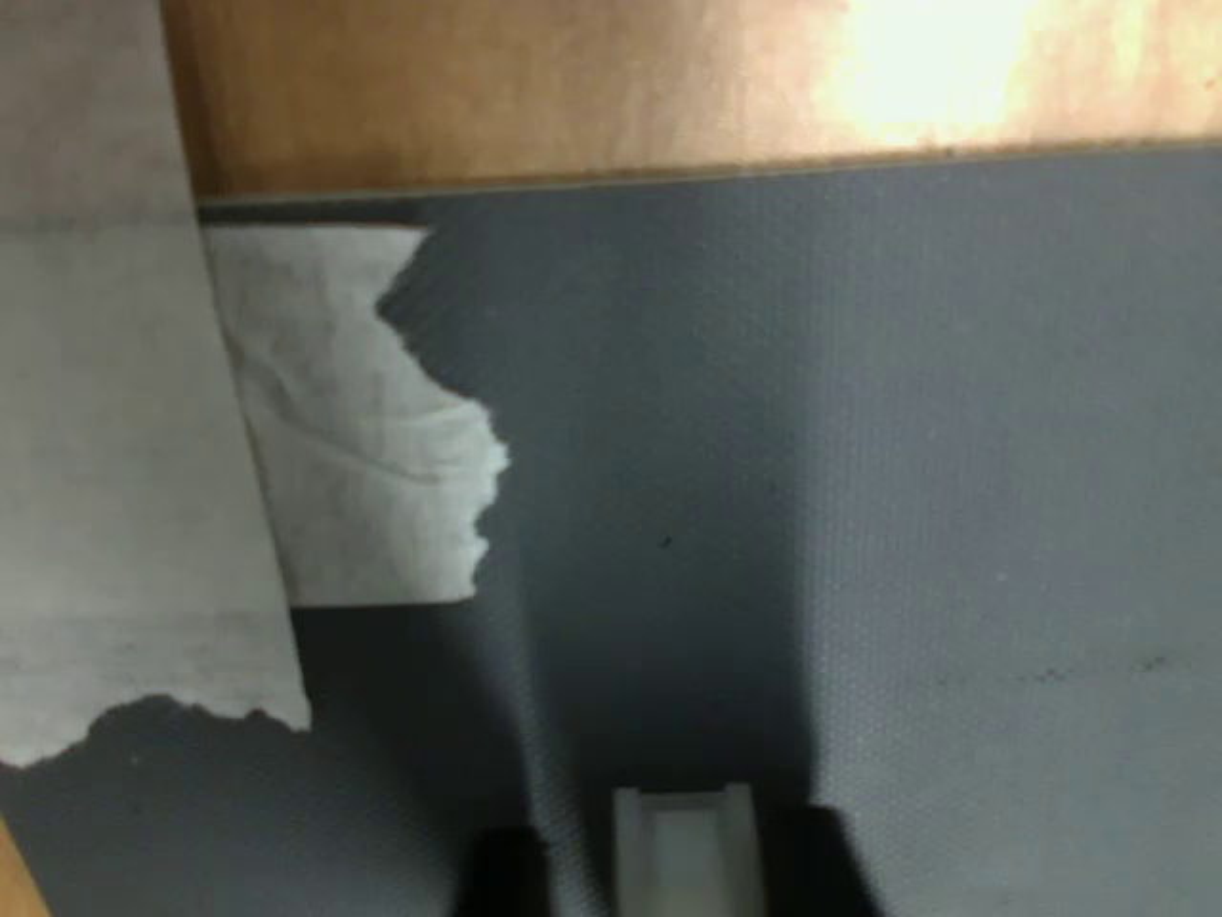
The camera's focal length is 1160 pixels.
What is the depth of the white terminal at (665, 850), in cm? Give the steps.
True span: about 1.2 cm
Opposite edges: (614, 852), (761, 849)
Span in the image = sqrt((761 - 614)^2 + (852 - 849)^2) = 147 px
Depth = focal length * true span / span in the image = 1160 * 1.2 / 147 = 9.5 cm
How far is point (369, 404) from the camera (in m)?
0.080
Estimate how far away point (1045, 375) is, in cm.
8.1
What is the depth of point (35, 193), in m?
0.072
